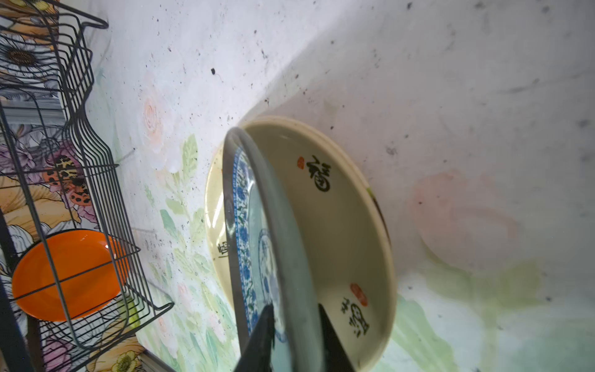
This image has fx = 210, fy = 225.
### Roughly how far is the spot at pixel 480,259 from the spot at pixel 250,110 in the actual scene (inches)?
5.9 inches.

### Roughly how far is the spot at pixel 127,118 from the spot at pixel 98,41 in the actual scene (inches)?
4.6 inches.

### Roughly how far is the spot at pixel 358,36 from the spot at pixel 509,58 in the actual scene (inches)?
2.2 inches.

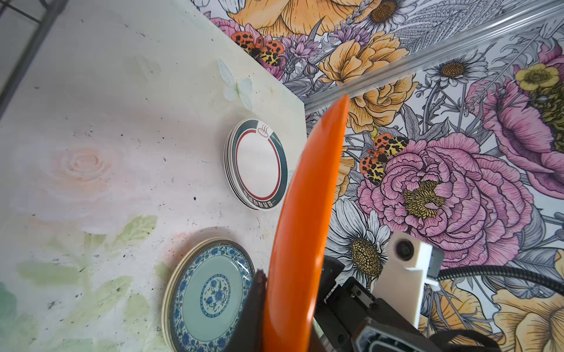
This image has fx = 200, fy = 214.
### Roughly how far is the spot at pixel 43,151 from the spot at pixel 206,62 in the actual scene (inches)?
11.0 inches.

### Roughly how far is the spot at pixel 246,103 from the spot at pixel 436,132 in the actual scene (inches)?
20.5 inches.

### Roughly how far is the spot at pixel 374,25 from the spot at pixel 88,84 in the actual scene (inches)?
22.3 inches.

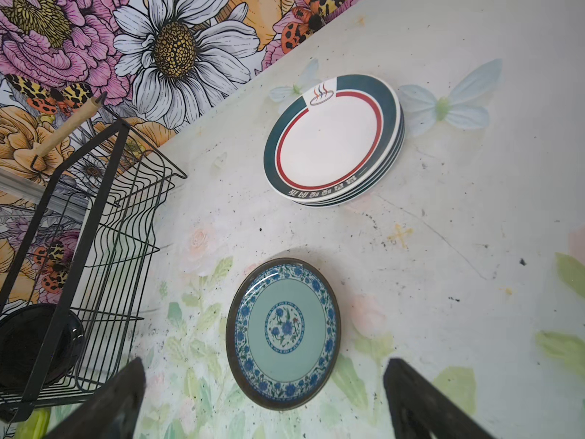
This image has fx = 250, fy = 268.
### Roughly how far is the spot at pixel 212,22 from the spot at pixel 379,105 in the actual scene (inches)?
14.2 inches.

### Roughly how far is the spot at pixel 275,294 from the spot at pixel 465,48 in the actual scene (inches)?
14.5 inches.

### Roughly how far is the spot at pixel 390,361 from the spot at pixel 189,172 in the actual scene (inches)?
20.8 inches.

